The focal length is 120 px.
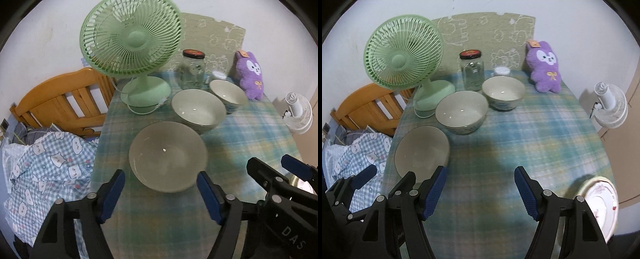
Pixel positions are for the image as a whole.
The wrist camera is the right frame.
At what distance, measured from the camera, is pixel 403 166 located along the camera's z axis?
0.214 metres

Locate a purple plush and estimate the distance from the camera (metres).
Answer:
[546,67], 0.341 metres

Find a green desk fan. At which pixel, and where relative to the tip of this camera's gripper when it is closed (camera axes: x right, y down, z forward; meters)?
(401, 55), offset (-0.171, -0.210, 0.052)

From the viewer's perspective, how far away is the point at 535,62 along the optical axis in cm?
35.3

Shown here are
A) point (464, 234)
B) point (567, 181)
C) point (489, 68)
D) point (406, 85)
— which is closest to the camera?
point (464, 234)

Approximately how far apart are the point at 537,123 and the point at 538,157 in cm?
10.7

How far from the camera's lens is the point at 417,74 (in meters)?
0.248

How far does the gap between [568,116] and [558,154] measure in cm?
16.5

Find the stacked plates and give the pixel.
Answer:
(600,206)

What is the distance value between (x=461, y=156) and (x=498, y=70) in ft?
0.969

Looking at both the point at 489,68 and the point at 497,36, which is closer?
the point at 497,36

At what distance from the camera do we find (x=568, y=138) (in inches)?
11.24

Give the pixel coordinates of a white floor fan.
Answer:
[610,105]

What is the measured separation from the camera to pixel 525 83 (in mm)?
438

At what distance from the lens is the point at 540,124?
0.318 m

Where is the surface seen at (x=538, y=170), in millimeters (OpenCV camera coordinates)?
(132, 77, 250)

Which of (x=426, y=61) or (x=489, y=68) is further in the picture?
(x=489, y=68)

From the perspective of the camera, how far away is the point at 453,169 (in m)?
0.268

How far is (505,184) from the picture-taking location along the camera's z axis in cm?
24.0

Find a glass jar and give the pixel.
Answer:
(472, 69)

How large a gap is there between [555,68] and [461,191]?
500 millimetres

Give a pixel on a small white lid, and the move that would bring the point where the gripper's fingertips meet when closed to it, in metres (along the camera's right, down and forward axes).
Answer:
(501, 70), offset (0.070, -0.256, 0.234)

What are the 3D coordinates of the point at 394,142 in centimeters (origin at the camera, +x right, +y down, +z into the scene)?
(-27.4, 2.0, 32.2)
